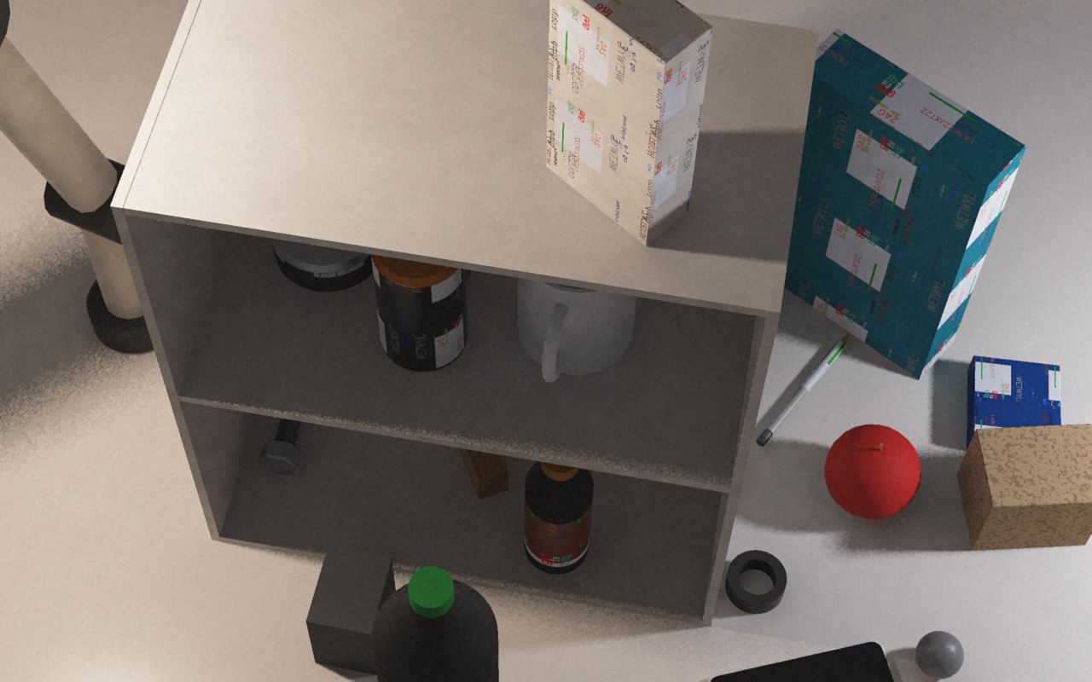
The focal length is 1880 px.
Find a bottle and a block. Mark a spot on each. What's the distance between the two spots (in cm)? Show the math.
Bottle: pixel (557, 517), depth ≈ 148.7 cm
Block: pixel (348, 608), depth ≈ 147.5 cm
Gap across the image ≈ 17.9 cm
Depth gap = 148.7 - 147.5 = 1.2 cm
Total distance = √(gap across the image² + depth gap²) = √(17.9² + 1.2²) = 17.9 cm
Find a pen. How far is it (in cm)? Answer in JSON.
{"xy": [802, 391], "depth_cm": 167.5}
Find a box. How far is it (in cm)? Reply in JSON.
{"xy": [893, 204], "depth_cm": 154.5}
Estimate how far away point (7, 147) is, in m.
1.819
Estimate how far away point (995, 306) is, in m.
1.738
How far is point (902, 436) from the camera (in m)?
1.587
